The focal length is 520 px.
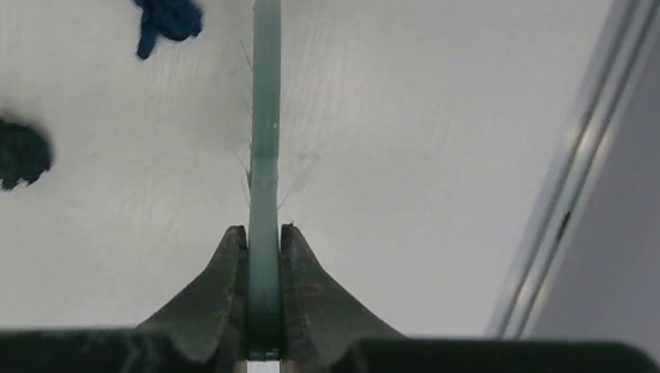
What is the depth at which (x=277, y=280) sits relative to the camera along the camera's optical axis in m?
0.104

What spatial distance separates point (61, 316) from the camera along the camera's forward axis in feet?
1.231

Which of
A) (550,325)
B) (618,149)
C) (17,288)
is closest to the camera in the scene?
(17,288)

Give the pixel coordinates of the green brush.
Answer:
(265, 122)

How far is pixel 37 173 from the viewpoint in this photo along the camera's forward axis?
1.072 ft

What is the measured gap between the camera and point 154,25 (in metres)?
0.314

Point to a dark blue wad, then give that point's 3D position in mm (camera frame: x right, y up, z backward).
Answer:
[162,7], at (-104, 111, -308)

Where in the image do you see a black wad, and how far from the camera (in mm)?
(13, 149), 316 mm

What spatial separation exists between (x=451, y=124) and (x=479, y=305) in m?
0.156

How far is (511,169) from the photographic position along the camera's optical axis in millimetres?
397

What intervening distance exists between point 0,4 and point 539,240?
41.8 cm

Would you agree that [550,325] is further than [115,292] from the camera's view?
Yes

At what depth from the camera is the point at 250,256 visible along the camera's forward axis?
11.4 cm

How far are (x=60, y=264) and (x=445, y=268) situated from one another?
292 millimetres

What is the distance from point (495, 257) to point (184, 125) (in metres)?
0.258

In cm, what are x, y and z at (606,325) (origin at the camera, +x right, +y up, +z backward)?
(21.3, -10.8, -42.9)

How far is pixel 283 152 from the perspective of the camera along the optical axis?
0.362m

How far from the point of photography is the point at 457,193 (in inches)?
15.59

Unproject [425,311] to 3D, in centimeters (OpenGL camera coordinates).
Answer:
(7.5, -10.0, -42.8)

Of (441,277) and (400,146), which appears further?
(441,277)
